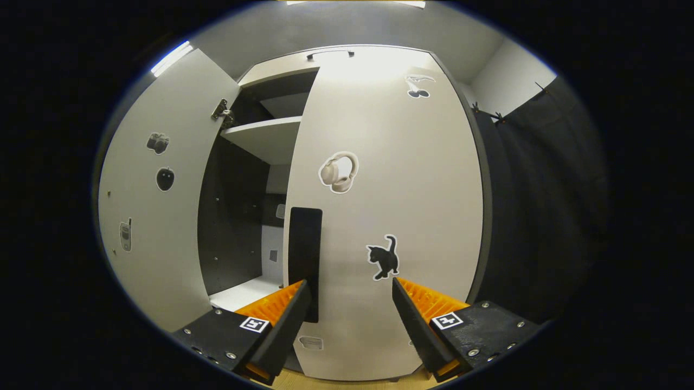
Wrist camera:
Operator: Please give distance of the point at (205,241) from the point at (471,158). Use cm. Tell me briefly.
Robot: The estimated distance from the point at (471,158) to the point at (205,241) is 53 cm.
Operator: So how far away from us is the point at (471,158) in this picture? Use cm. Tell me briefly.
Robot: The point at (471,158) sits 19 cm from the camera.
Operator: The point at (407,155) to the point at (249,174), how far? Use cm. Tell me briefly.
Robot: Going straight from the point at (407,155) to the point at (249,174) covers 43 cm.
